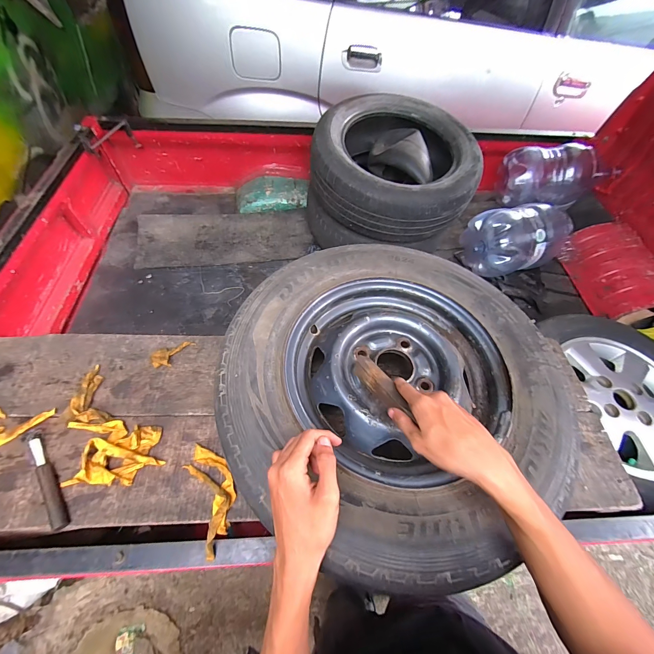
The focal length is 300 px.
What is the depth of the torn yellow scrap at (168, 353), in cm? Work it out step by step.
Edges: (150, 356), (192, 343)
True size ≈ 8.9 cm
Size in the image = √((192 − 150)² + (356 − 343)²) = 44 px
Depth = focal length × true size / size in the image = 300 × 8.9 / 44 = 60.7 cm
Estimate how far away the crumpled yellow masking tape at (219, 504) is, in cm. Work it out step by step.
Edges: (197, 444), (210, 561)
True size ≈ 19.8 cm
Size in the image = √((210 − 197)² + (561 − 444)²) = 118 px
Depth = focal length × true size / size in the image = 300 × 19.8 / 118 = 50.3 cm
